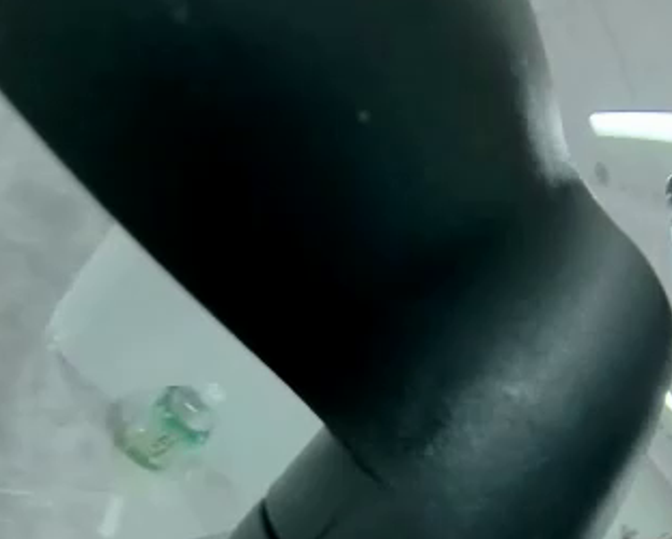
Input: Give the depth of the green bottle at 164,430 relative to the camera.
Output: about 40.3 centimeters
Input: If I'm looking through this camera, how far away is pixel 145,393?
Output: about 47.8 centimeters
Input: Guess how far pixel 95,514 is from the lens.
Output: about 31.2 centimeters
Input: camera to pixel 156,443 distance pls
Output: about 41.1 centimeters
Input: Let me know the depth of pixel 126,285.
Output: about 43.4 centimeters
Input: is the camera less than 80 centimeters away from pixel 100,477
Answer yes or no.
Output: yes
